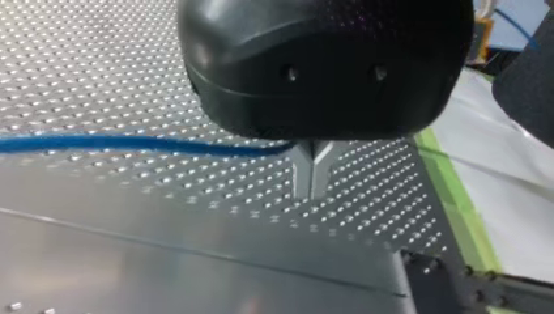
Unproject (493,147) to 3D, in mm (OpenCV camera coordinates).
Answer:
(368, -39, 693)

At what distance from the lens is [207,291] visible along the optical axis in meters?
0.299

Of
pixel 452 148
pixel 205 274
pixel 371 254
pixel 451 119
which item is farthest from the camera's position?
pixel 451 119

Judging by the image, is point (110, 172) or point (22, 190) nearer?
point (22, 190)

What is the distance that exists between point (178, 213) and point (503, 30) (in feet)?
3.295

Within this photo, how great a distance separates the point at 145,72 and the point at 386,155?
12.84 inches

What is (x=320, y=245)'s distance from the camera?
1.224 feet

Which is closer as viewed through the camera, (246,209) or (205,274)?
(205,274)

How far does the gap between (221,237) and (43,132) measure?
190 millimetres

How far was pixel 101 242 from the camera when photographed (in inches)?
11.83

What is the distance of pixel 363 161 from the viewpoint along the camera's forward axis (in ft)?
1.649

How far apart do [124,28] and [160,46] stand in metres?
0.058

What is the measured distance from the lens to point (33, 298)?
25.5 cm

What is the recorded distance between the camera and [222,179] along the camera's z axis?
0.394 m

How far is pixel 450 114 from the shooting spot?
2.392 ft

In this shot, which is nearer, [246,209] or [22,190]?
[22,190]

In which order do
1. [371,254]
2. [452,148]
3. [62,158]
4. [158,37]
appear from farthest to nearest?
[452,148] > [158,37] > [371,254] > [62,158]

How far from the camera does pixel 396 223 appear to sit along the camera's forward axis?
434 mm

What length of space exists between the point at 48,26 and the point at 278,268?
418 mm

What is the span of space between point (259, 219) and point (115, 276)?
134 mm

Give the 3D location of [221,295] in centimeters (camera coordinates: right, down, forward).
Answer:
(-4.5, 9.5, 30.1)

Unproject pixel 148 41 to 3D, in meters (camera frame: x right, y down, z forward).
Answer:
(-0.184, -0.177, 0.550)

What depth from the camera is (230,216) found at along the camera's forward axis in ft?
1.187
